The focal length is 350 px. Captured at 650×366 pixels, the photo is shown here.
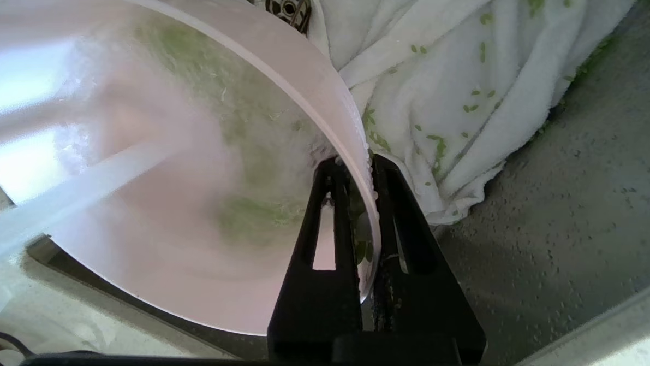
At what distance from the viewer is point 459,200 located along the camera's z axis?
1.217 feet

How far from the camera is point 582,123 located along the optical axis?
27.1cm

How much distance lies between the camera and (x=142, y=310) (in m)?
0.35

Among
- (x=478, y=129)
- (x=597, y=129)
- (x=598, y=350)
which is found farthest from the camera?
(x=478, y=129)

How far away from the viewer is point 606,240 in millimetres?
208

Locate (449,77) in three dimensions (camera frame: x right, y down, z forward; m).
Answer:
(0.105, -0.090, 0.297)

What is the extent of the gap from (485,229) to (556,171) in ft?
0.29

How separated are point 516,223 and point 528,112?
97 millimetres

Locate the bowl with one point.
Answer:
[156,234]

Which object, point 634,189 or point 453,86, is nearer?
point 634,189

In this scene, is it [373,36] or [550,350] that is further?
[373,36]

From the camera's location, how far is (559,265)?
235 millimetres

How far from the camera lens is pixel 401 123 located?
0.33 metres

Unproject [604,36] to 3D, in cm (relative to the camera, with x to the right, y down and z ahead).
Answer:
(22.1, -11.6, 27.5)

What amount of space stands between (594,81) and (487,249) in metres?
0.16

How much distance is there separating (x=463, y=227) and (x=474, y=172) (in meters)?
0.07

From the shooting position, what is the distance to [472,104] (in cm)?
30.4

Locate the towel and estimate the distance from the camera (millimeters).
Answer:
(465, 75), 294 millimeters

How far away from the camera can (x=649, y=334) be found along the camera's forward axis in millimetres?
170
